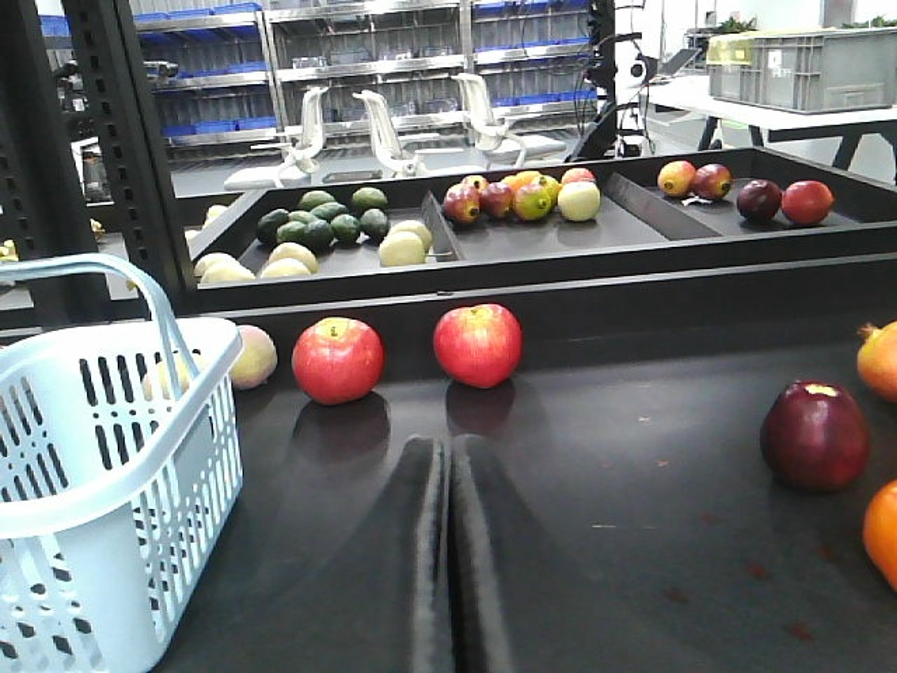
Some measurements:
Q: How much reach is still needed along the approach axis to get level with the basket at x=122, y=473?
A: 21.9 cm
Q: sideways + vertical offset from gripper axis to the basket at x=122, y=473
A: Left: 16.8 cm, then down: 14.1 cm
